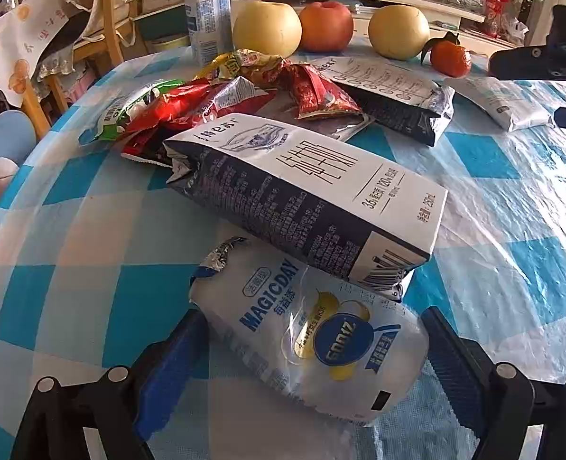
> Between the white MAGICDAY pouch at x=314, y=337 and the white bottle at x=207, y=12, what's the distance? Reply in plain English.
They're about 0.339 meters apart.
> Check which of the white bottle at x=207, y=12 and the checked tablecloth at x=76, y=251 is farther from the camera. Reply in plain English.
The white bottle is the farther one.
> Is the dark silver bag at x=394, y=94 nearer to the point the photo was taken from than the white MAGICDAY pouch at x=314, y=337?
No
